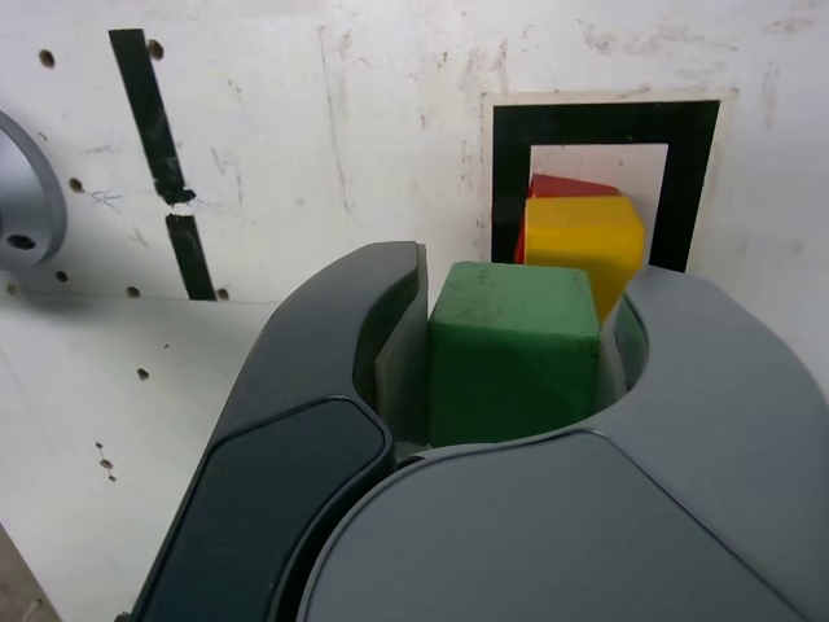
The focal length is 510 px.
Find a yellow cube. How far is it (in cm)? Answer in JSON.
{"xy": [593, 233], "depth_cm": 17.3}
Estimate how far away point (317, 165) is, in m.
0.260
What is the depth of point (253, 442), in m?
0.071
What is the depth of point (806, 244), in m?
0.229
